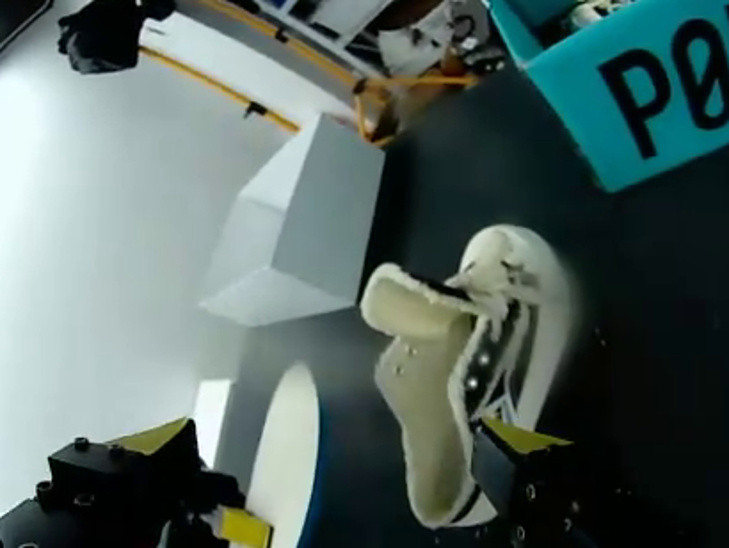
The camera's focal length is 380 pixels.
Tell me if the spot at pixel (20, 212) is beyond 500 mm from the camera. (yes/no) Answer: Yes
Tell me if the spot at pixel (114, 353) is beyond 600 mm from the camera. (yes/no) Answer: Yes
Tell me if the spot at pixel (569, 285) is beyond 100 mm from the camera. (yes/no) Answer: Yes
Tell me if the spot at pixel (491, 159) is beyond 200 mm from the camera. (yes/no) Answer: Yes
Tell me if the spot at pixel (361, 123) is beyond 4000 mm from the camera. (yes/no) Answer: No
Tell me if the spot at pixel (368, 100) is beyond 1000 mm from the camera. (yes/no) Answer: Yes
Less than 150 mm between the lens and the spot at pixel (393, 404)? (yes/no) Answer: No
